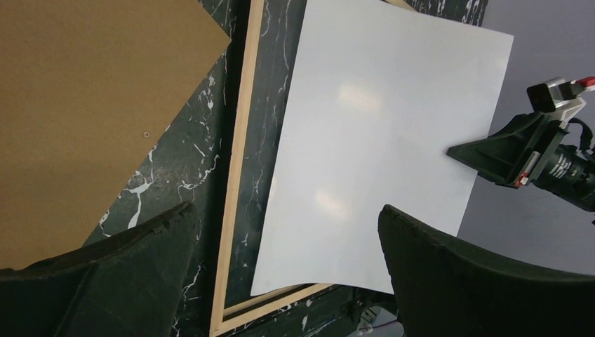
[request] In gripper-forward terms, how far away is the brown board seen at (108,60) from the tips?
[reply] 12.3 cm more.
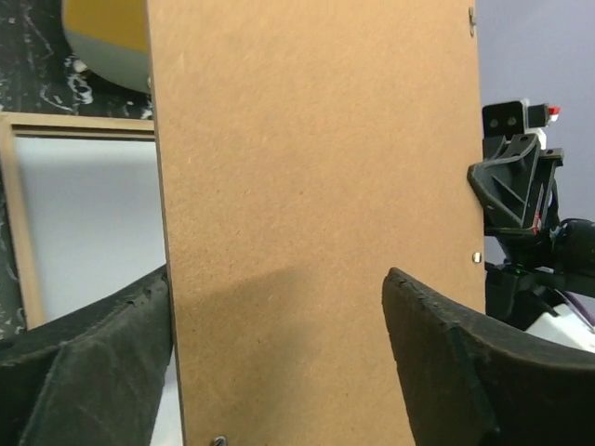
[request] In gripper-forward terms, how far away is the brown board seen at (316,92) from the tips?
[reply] 8.6 cm more.
